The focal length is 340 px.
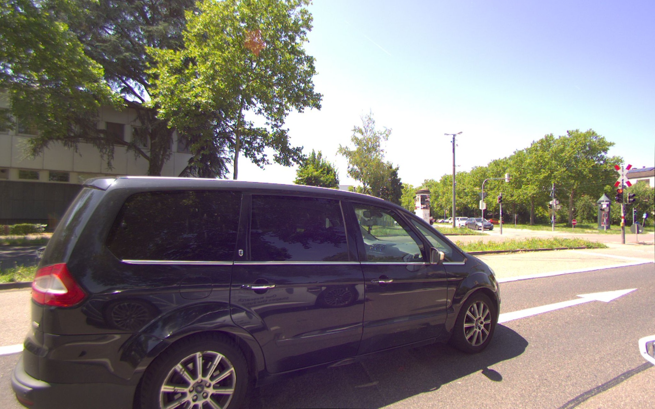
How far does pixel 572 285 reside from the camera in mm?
7022

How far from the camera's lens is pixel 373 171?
3845 centimetres

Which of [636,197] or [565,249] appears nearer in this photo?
[565,249]

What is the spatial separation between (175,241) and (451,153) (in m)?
39.7

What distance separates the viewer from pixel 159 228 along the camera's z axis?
7.04ft

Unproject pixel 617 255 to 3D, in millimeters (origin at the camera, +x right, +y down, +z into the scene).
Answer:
(10514, 1694, 12272)

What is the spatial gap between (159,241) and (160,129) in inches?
850

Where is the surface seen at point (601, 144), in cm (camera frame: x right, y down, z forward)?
(4577, -1018, 5658)

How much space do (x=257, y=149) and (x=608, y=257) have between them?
1598 cm

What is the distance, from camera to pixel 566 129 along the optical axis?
58.8m

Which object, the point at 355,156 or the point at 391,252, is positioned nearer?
the point at 391,252

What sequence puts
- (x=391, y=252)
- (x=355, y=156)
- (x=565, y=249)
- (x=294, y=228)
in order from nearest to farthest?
(x=294, y=228)
(x=391, y=252)
(x=565, y=249)
(x=355, y=156)

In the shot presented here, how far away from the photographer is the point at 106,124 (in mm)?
23017

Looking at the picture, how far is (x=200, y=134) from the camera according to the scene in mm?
17000

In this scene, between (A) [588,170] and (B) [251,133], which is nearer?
(B) [251,133]

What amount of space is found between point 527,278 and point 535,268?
1.65m

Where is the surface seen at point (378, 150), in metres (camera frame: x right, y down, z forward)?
(5.96, -6.70, 41.62)

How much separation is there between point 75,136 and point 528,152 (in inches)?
2527

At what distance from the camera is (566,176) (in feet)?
178

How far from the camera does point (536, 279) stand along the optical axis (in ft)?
24.6

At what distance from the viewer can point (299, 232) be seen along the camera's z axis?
2.64 meters

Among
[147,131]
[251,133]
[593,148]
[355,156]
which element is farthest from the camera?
[593,148]

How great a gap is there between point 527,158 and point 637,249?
168 feet
